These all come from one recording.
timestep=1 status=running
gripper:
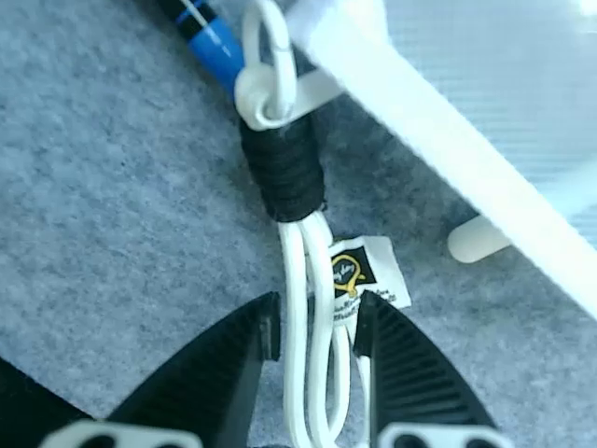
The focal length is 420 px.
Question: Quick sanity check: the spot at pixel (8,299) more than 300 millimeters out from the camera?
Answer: No.

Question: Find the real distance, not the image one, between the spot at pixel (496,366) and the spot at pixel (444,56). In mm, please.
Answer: 106 millimeters.

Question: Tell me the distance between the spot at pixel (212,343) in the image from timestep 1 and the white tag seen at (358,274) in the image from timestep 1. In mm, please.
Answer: 50 millimeters.

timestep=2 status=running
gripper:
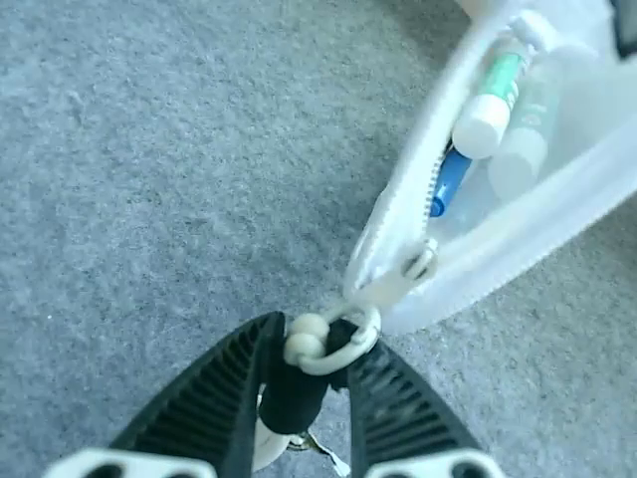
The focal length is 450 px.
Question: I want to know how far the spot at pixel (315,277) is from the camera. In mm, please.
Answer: 241 millimeters.

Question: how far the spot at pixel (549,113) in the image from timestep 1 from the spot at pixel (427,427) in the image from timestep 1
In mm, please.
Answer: 85 millimeters.

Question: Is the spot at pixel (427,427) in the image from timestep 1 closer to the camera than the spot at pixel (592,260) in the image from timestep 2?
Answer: Yes.

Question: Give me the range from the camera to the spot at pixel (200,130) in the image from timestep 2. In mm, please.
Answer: 269 millimeters.

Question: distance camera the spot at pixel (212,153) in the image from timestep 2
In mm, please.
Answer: 262 millimeters.

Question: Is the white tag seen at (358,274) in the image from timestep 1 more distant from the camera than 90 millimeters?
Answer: Yes.

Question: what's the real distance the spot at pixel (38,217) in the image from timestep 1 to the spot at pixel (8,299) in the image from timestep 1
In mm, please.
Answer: 37 millimeters.

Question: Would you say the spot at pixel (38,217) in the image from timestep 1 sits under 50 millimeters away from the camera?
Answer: No.

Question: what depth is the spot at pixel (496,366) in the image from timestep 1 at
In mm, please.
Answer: 148 millimeters.

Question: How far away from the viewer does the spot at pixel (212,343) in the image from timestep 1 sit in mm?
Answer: 103 millimeters.

